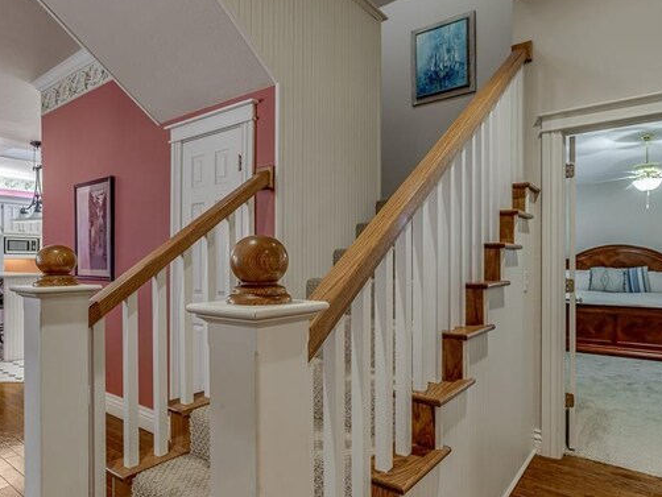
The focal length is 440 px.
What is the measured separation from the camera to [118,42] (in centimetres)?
258

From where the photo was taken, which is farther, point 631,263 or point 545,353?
point 631,263

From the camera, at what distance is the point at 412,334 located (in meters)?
1.48

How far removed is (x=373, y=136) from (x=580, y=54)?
1.29m

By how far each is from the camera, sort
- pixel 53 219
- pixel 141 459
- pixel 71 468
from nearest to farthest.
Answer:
1. pixel 71 468
2. pixel 141 459
3. pixel 53 219

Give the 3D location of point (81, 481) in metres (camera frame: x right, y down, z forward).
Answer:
(-0.86, 0.80, 1.53)

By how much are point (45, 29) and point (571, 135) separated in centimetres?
368

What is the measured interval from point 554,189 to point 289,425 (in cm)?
231

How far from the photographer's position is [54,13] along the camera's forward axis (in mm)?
2504

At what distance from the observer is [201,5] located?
2182 millimetres

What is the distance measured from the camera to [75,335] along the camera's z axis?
154 cm

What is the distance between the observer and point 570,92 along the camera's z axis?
2496 millimetres

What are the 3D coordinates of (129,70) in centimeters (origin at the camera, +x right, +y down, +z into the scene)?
(-121, -107, 277)

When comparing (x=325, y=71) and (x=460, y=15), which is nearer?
(x=325, y=71)

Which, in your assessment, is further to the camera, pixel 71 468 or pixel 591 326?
pixel 591 326

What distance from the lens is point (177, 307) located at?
2815 millimetres

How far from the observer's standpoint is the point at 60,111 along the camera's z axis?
4.17 metres

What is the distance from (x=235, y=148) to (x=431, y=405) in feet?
5.91

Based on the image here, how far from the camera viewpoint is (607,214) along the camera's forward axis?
7.35 metres

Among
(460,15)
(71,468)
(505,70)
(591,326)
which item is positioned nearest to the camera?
(71,468)

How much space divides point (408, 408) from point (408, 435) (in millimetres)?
91

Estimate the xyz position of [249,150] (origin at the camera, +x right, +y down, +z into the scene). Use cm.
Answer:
(-44, -53, 245)

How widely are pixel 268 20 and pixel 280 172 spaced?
773 millimetres
